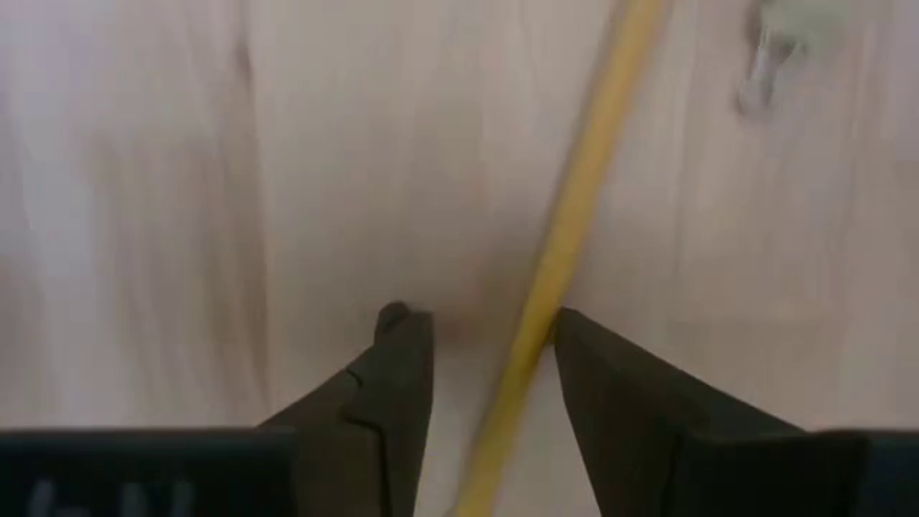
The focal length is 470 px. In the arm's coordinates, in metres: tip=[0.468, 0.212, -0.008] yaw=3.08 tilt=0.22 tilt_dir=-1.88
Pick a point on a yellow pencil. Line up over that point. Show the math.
Yellow pencil: pixel (566, 246)
Going straight down, the gripper lands at: (504, 336)
Error right in the picture ~ 0.013 m
Error up in the picture ~ 0.022 m
Picture right, in the arm's axes = (cos(yaw), sin(yaw)) = (cos(3.08), sin(3.08)) = (-0.998, 0.062)
Picture up, in the arm's axes = (-sin(yaw), cos(yaw)) = (-0.062, -0.998)
Move = error right * picture right + error up * picture up = 0.013 * (-0.998, 0.062) + 0.022 * (-0.062, -0.998) = (-0.014, -0.021) m
Target = tip + move = (0.468, 0.212) + (-0.014, -0.021) = (0.454, 0.191) m
Length of the move = sqrt((-0.014)**2 + (-0.021)**2) = 0.025 m
Lined up before moving (within 0.02 m)? 0.025 >= 0.02, so no
